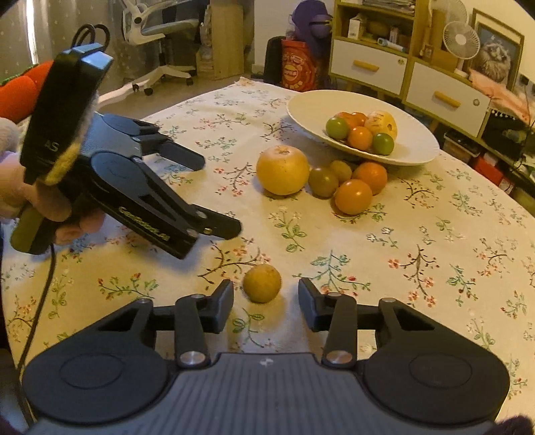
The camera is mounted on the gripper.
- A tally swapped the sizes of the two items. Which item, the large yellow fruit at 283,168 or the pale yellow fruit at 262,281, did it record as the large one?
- The pale yellow fruit.
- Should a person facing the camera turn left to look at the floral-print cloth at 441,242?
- Yes.
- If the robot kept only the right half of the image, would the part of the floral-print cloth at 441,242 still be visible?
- Yes.
